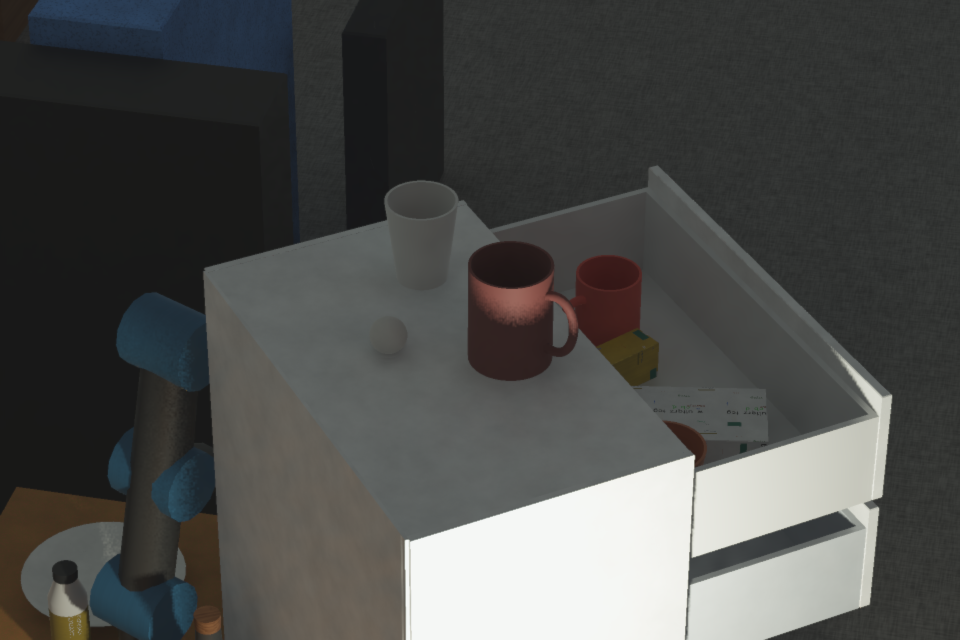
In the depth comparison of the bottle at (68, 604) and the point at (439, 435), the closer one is the point at (439, 435).
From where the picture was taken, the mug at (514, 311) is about 3.1 m away.
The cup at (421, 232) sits 3.3 m from the camera.
